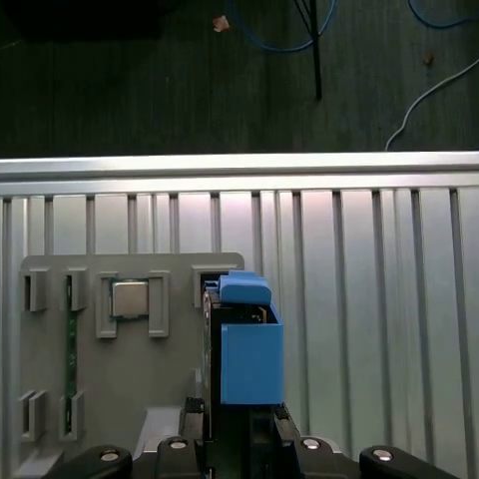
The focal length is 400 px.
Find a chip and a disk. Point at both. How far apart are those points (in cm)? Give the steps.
Chip: pixel (131, 297), depth ≈ 35.3 cm
Disk: pixel (247, 360), depth ≈ 12.3 cm
Offset across the image ≈ 8.5 cm
Depth offset = 35.3 - 12.3 = 23.0 cm
Distance = sqrt(offset across the image^2 + depth offset^2) = sqrt(8.5^2 + 23.0^2) = 24.5 cm
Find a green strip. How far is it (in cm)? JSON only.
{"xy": [72, 339], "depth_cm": 34.5}
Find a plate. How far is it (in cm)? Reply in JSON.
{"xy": [154, 368], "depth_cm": 35.8}
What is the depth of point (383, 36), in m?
1.261
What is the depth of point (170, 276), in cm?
36.3
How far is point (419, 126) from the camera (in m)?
1.241
